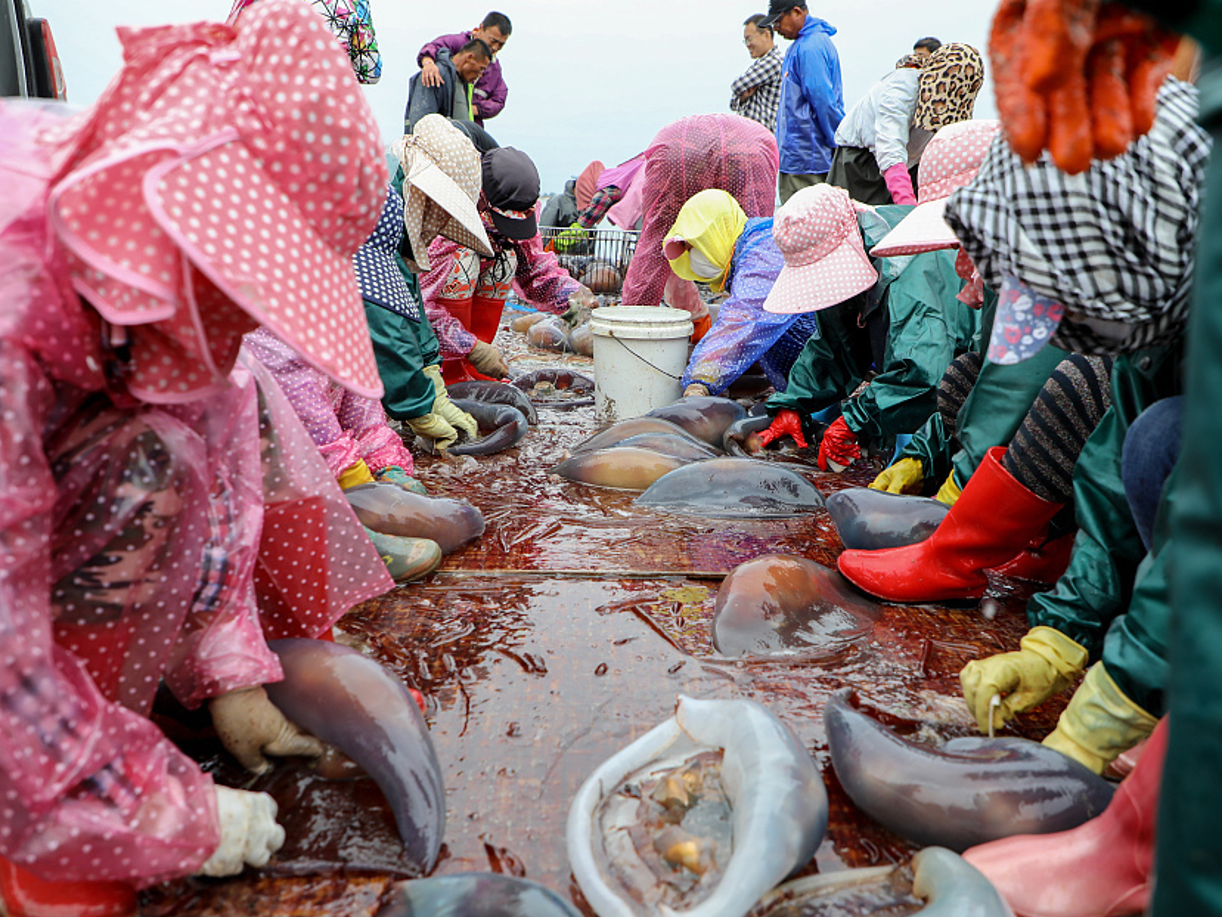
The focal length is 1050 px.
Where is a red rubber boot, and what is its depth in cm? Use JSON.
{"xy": [957, 542], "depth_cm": 173.7}
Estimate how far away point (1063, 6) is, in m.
0.824
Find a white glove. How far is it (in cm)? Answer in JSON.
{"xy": [257, 730], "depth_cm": 124.5}
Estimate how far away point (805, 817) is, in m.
1.156
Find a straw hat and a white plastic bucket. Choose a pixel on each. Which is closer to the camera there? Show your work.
Straw hat: pixel (440, 186), depth ≈ 252.4 cm
White plastic bucket: pixel (638, 359), depth ≈ 295.6 cm
Compare the depths: 252.4 < 295.6
Closer: straw hat
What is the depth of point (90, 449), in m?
1.047
